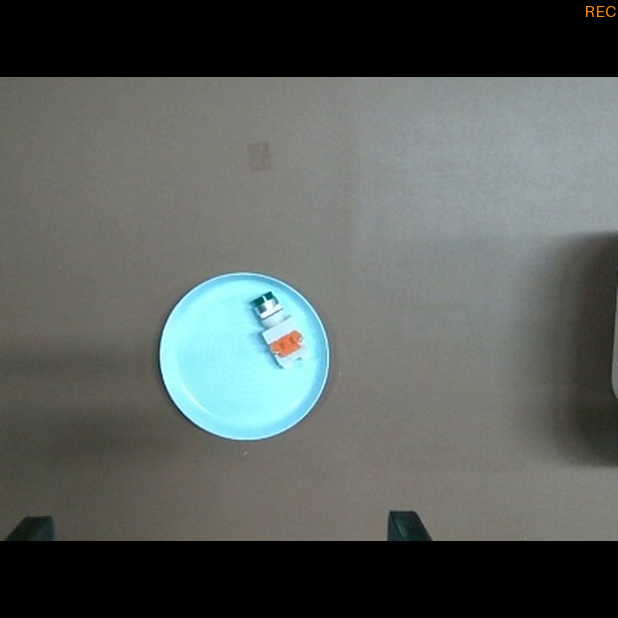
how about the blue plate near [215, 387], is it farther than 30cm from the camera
Yes
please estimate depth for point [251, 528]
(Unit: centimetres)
64.9cm
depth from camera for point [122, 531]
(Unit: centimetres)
64.5cm
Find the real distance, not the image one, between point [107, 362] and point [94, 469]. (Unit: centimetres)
12.8cm
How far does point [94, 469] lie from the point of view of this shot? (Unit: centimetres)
63.5cm
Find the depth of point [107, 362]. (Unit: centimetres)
62.1cm
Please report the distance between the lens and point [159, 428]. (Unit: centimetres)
63.2cm
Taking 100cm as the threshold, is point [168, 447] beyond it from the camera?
No
